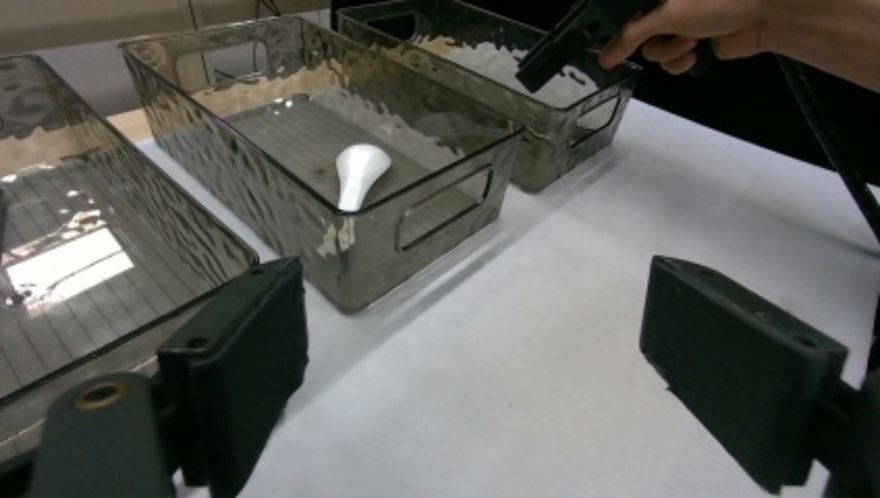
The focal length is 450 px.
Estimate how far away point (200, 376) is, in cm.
6.2
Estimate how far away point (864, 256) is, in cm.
36.4
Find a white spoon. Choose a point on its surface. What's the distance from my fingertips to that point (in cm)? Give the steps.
Where the fingertips would meet: at (478, 279), depth ≈ 11.4 cm
White spoon: at (358, 175), depth ≈ 33.5 cm
Forward = object depth - fingertip depth = 33.5 - 11.4 = 22.1 cm
Right of the fingertips ≈ -7.1 cm
Down from the fingertips ≈ -6.2 cm
Straight-line distance = sqrt(forward^2 + right^2 + down^2) = sqrt(22.1^2 + (-7.1)^2 + (-6.2)^2) = 24.0 cm
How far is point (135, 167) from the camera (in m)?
0.242
